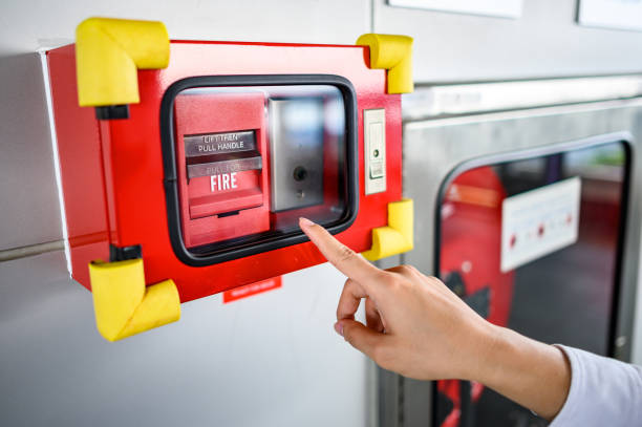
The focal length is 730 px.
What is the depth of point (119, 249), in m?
0.52
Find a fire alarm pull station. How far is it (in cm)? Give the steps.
Location: (219, 159)
Endpoints: (62, 188), (399, 131)
Size in pixels = √((399 - 62)² + (188 - 131)²) = 342 px
Actual size ≈ 26.8 cm
Distance from the camera = focal length × actual size / size in pixels = 730 × 26.8 / 342 = 57.2 cm
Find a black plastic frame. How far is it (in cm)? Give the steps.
Location: (268, 240)
Endpoints: (167, 207), (356, 108)
Size in pixels = √((356 - 167)² + (207 - 108)²) = 213 px
Actual size ≈ 16.6 cm
Distance from the camera = focal length × actual size / size in pixels = 730 × 16.6 / 213 = 56.9 cm
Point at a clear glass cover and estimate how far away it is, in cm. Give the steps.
Location: (258, 163)
Endpoints: (180, 196), (344, 125)
Size in pixels = √((344 - 180)² + (196 - 125)²) = 179 px
Actual size ≈ 14.9 cm
Distance from the camera = focal length × actual size / size in pixels = 730 × 14.9 / 179 = 60.8 cm
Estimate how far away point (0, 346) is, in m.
0.60
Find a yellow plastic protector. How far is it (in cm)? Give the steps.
Location: (116, 58)
Endpoints: (78, 92), (162, 22)
Size in pixels = √((162 - 78)² + (92 - 22)²) = 109 px
Actual size ≈ 7.4 cm
Distance from the camera = focal length × actual size / size in pixels = 730 × 7.4 / 109 = 49.6 cm
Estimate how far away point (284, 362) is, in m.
0.79
